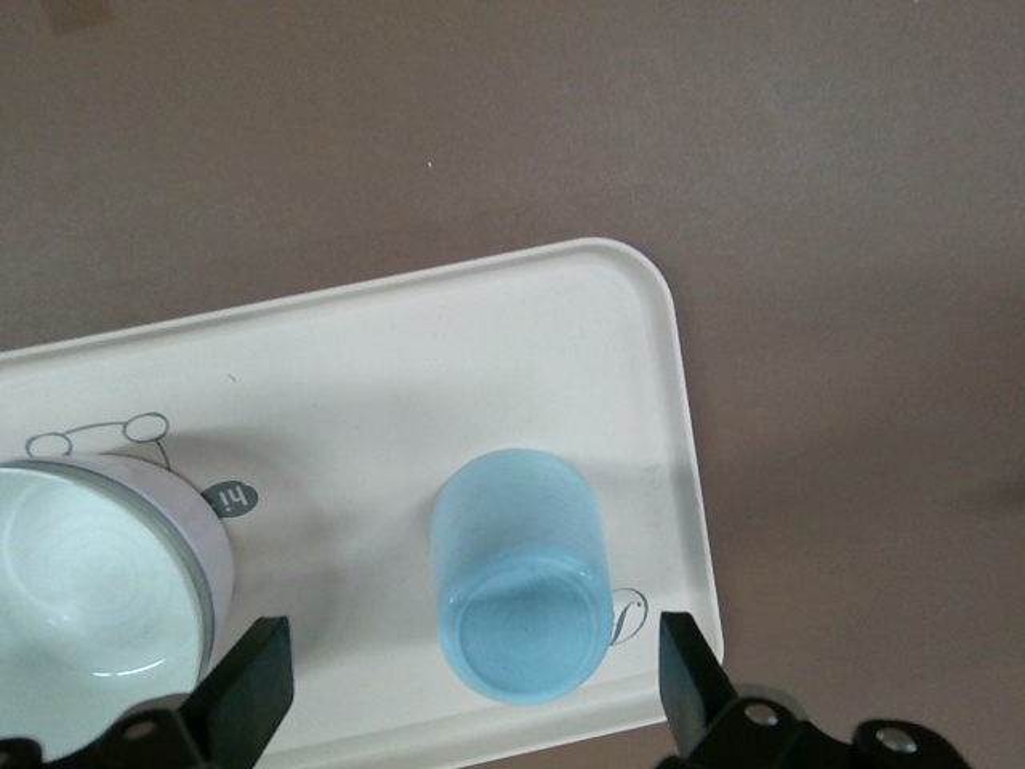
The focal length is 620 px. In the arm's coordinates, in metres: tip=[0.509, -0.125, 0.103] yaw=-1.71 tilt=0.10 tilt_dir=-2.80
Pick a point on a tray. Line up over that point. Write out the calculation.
Tray: pixel (322, 412)
Spot straight below the gripper: (479, 591)
Error right in the image ≈ -0.066 m
Error up in the image ≈ 0.036 m
Image right, in the arm's axes = (cos(yaw), sin(yaw)) = (cos(-1.71), sin(-1.71)) = (-0.139, -0.990)
Image up, in the arm's axes = (-sin(yaw), cos(yaw)) = (0.990, -0.139)
Move = error right × image right + error up × image up = -0.066 × (-0.139, -0.990) + 0.036 × (0.990, -0.139) = (0.045, 0.060) m
Goal = tip + move = (0.509, -0.125) + (0.045, 0.060) = (0.554, -0.065) m
Distance to move = √(0.045² + 0.060²) = 0.075 m
Already lined up (within 0.02 m)? 0.075 ≥ 0.02, so no
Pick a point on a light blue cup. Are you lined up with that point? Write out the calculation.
Light blue cup: pixel (518, 548)
Spot straight below the gripper: (479, 591)
Error right in the image ≈ 0.012 m
Error up in the image ≈ 0.010 m
Image right, in the arm's axes = (cos(yaw), sin(yaw)) = (cos(-1.71), sin(-1.71)) = (-0.139, -0.990)
Image up, in the arm's axes = (-sin(yaw), cos(yaw)) = (0.990, -0.139)
Move = error right × image right + error up × image up = 0.012 × (-0.139, -0.990) + 0.010 × (0.990, -0.139) = (0.008, -0.013) m
Goal = tip + move = (0.509, -0.125) + (0.008, -0.013) = (0.517, -0.138) m
Distance to move = √(0.008² + (-0.013)²) = 0.015 m
Lined up (within 0.02 m)? 0.015 < 0.02, so yes
